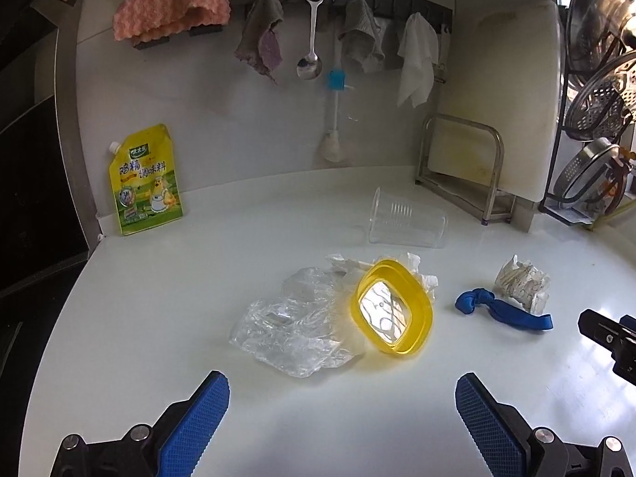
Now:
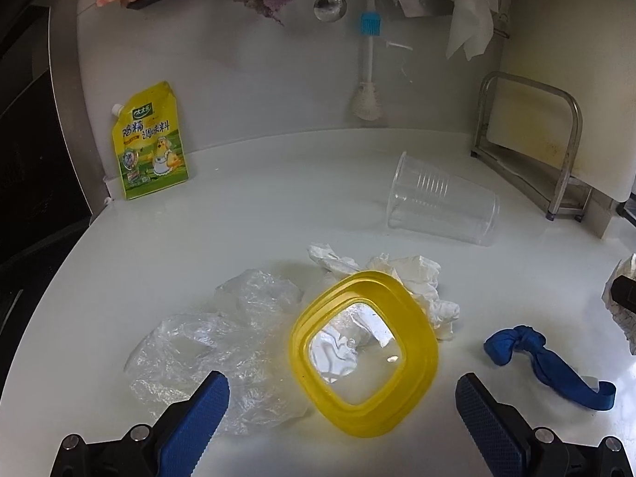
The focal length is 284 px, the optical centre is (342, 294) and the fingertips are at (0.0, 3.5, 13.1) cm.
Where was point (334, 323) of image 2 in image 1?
[369, 295]
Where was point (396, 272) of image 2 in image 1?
[398, 260]
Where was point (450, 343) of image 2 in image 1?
[434, 305]
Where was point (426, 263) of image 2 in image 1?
[411, 256]
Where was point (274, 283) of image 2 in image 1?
[325, 275]
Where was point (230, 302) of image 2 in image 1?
[297, 288]
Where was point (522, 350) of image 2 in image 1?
[480, 303]
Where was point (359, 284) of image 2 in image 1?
[379, 269]
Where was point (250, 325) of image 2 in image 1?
[317, 300]
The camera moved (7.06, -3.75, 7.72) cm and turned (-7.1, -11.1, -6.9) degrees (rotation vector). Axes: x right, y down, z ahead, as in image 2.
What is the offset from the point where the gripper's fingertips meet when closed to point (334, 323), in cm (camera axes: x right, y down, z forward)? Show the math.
Same point in image 1: (369, 295)
Lens distortion: small
Corrected for the turn = (369, 295) rotated by (7.1, 11.1, 6.9) degrees = (428, 266)
Parallax in x = 428 - 334 = 94 px
Pixels from centre = 428 - 342 = 86 px
Depth = (focal length × move right - pixels from centre × move ahead) / parallax = (284 × 7.06 - 86 × 7.72) / 94 = (2005.04 - 663.92) / 94 = 1341.12 / 94 = 14.3 cm
Right of the camera = (x - centre x) × depth / focal length = (334 - 342) × 14.3 / 284 = -0.4 cm
Down from the camera = (y - centre y) × depth / focal length = (323 - 294) × 14.3 / 284 = 1.5 cm
Offset = (right, down, depth) - fingertips = (-0.4, 1.5, 14.3) - (0.0, 3.5, 13.1) = (-0.4, -2.0, 1.2) cm
Between the fingers? no
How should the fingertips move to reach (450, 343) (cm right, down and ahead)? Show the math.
Same point in image 1: (434, 305)
Lens distortion: small
Corrected for the turn = (434, 305) rotated by (7.1, 11.1, 6.9) degrees = (500, 285)
Parallax in y = 285 - 343 = -58 px
Pixels from centre = 285 - 294 = -9 px
Depth = (focal length × move down - pixels from centre × move ahead) / parallax = (284 × (-3.75) - (-9) × 7.72) / (-58) = (-1065 - (-69.48)) / (-58) = -995.52 / (-58) = 17.2 cm
Right of the camera ≈ 6.9 cm
Down from the camera ≈ 3.2 cm
Offset = (right, down, depth) - fingertips = (6.9, 3.2, 17.2) - (0.0, 3.5, 13.1) = (6.9, -0.3, 4.1) cm
Between the fingers? no
